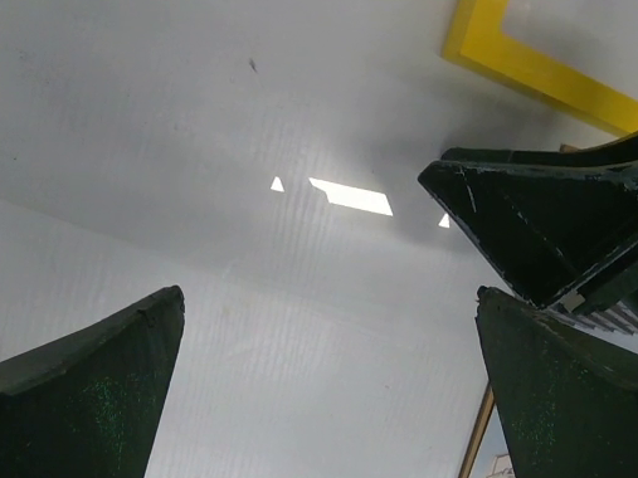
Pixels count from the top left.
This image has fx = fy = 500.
- How far into the scene is the surface at <485, 141>, counting from the camera?
A. 30.4 cm
B. 45.4 cm
- A.
- What distance separates the surface at <336, 398> from the camera?
A. 17.5 cm
B. 31.1 cm
C. 98.6 cm
D. 55.4 cm
- B.
- depth check: the surface at <532, 388> vs the surface at <157, 340>, which is farther
A. the surface at <532, 388>
B. the surface at <157, 340>
- B.
- Between the surface at <374, 453> and the surface at <485, 141>, what's the distance?
A. 11.2 cm
B. 21.7 cm
- B.
- What's the camera depth reading for the surface at <374, 453>?
A. 20.2 cm
B. 12.4 cm
C. 33.0 cm
- C.
- Give me the direct distance from the surface at <532, 388> to the surface at <157, 340>.
A. 5.1 cm
B. 9.1 cm
C. 2.9 cm
- B.
